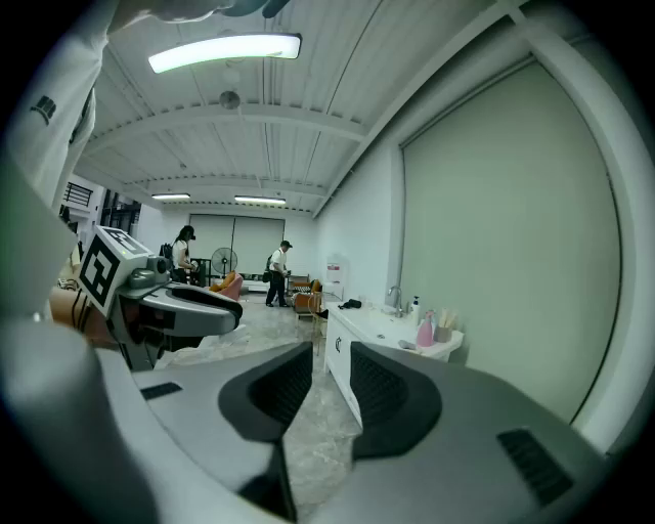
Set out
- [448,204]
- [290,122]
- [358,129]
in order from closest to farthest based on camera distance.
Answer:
[448,204] < [290,122] < [358,129]

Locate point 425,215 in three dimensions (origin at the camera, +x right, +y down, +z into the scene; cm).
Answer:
(86.2, -43.3, 122.3)

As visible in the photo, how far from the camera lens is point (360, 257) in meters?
2.02

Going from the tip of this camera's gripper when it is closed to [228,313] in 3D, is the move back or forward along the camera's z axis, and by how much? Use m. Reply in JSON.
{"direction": "forward", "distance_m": 0.034}

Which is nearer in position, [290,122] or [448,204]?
[448,204]

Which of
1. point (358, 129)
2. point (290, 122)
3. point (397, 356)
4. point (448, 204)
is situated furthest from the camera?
point (358, 129)

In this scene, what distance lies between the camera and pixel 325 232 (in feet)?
12.71

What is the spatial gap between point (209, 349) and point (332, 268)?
2120 millimetres

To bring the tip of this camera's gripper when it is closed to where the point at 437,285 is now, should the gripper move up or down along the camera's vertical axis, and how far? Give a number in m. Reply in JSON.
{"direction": "down", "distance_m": 0.112}

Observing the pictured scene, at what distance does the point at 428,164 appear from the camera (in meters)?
1.17

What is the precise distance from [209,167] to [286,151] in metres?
1.75

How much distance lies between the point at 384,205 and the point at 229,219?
4588 mm

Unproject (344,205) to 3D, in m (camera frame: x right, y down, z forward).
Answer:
(0.287, -1.093, 2.773)

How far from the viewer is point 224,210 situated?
4.12 meters

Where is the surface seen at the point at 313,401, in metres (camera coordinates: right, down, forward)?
(-0.133, 1.204, 1.080)

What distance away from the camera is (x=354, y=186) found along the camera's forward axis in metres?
2.39

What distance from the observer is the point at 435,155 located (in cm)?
107.8

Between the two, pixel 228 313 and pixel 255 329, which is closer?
pixel 228 313

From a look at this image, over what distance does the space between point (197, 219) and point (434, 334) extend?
602.5cm

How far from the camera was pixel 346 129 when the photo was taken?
1527 millimetres

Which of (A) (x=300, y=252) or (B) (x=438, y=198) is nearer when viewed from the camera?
(B) (x=438, y=198)

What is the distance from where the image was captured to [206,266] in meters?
4.07

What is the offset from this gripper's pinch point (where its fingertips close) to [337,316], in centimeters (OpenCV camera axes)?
(7.5, 38.7, 113.4)

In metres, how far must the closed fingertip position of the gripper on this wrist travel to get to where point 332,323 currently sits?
1.38

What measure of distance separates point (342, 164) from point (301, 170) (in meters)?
0.84

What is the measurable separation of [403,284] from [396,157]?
1425 mm

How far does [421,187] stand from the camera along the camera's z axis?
126.9 centimetres
